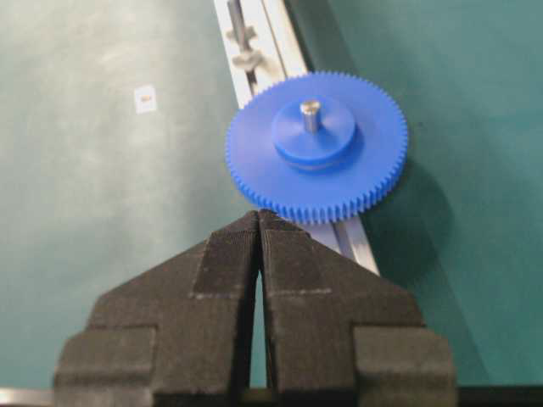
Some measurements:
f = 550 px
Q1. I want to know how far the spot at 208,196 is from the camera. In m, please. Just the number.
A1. 0.42

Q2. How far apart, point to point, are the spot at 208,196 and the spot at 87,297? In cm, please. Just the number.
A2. 11

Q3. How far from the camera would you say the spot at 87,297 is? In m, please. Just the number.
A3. 0.39

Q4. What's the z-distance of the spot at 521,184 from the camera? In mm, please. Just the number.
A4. 382

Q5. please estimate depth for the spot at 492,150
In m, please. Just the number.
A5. 0.40

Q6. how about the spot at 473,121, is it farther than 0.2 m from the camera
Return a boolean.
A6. True

